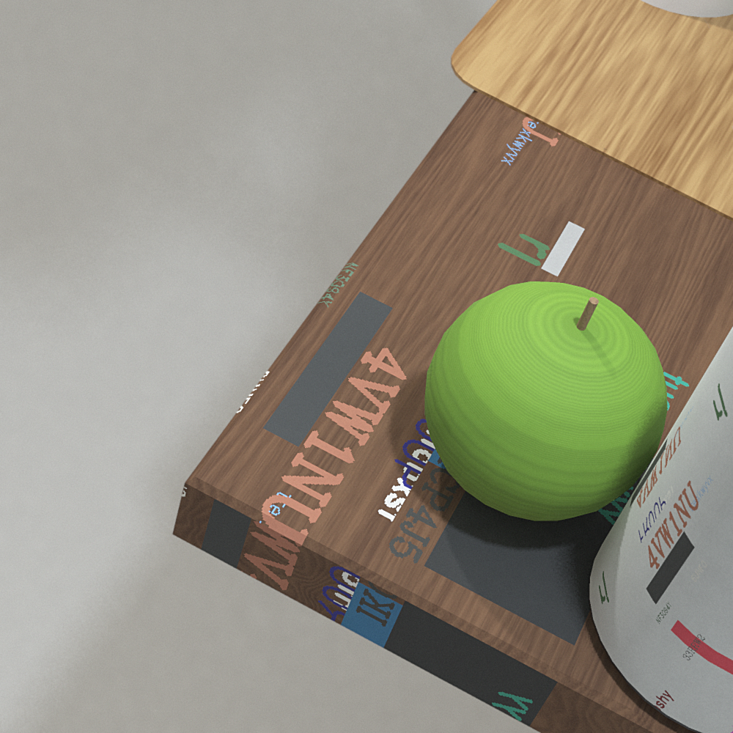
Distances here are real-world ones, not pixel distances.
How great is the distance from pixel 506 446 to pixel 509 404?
0.035 ft

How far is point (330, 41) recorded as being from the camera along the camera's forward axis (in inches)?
67.43

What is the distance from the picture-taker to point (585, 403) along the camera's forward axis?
0.395 meters

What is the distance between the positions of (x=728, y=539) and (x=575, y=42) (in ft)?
0.941

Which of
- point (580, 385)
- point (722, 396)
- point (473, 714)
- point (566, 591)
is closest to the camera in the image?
point (722, 396)

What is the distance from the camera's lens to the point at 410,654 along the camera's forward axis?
42.7cm

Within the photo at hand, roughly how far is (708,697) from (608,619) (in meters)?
0.033

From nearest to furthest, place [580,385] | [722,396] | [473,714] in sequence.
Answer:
[722,396] → [580,385] → [473,714]

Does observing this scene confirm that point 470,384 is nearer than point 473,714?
Yes

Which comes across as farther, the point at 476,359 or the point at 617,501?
the point at 617,501

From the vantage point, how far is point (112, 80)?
62.46 inches

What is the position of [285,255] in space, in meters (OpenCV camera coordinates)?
(-0.077, -0.105, 1.480)

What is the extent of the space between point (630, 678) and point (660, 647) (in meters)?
0.018

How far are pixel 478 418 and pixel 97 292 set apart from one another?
1034mm

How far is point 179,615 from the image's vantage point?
47.19 inches

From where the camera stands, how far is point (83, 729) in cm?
111.9

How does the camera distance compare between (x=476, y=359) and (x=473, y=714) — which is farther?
(x=473, y=714)

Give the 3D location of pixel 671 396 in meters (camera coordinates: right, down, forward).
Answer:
(0.094, 0.009, 0.482)

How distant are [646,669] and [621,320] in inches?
3.57

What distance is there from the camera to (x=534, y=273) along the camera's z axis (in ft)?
1.654

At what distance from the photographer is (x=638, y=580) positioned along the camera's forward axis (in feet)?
1.277

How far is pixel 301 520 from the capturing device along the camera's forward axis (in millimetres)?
419

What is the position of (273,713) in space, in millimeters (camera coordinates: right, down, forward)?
(-70, 258, 1162)
